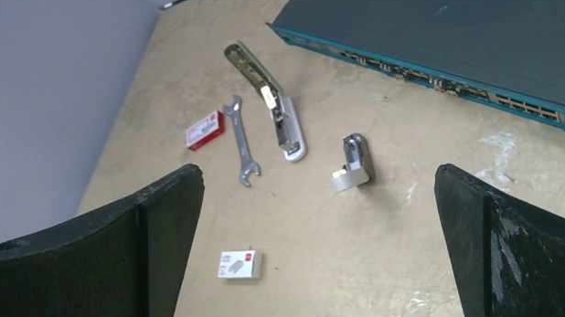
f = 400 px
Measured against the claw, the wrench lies left.
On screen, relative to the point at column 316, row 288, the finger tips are higher.
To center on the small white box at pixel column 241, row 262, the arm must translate left.
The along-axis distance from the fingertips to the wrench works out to 22.2 cm.
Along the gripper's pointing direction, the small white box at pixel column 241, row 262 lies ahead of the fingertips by 8.9 cm.
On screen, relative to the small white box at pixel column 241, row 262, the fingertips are higher.
